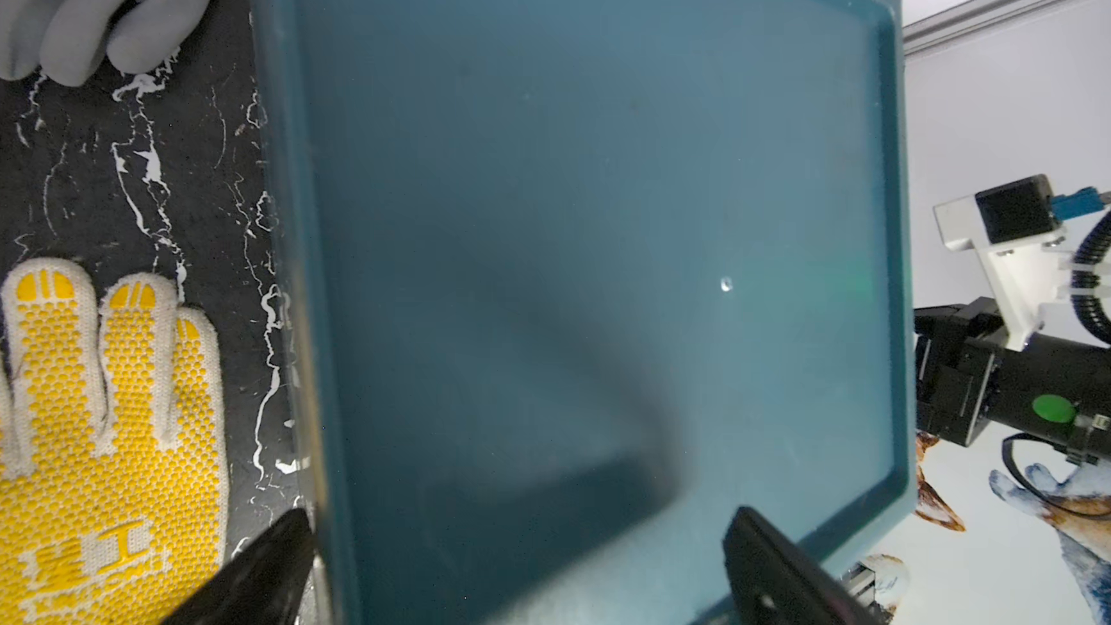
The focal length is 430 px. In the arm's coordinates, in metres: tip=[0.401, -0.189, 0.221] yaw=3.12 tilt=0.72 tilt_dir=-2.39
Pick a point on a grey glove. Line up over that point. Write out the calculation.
Grey glove: pixel (45, 17)
Going straight down, the gripper lands at: (524, 531)
Error right in the image ~ -0.131 m
Error up in the image ~ 0.167 m
Image right, in the arm's axes = (cos(yaw), sin(yaw)) = (cos(3.12), sin(3.12)) = (-1.000, 0.022)
Image up, in the arm's axes = (-sin(yaw), cos(yaw)) = (-0.022, -1.000)
Move = error right * image right + error up * image up = -0.131 * (-1.000, 0.022) + 0.167 * (-0.022, -1.000) = (0.127, -0.170) m
Target = tip + move = (0.401, -0.189) + (0.127, -0.170) = (0.528, -0.359) m
Length of the move = sqrt(0.127**2 + (-0.170)**2) = 0.212 m
Lined up before moving (within 0.02 m)? 0.212 >= 0.02, so no
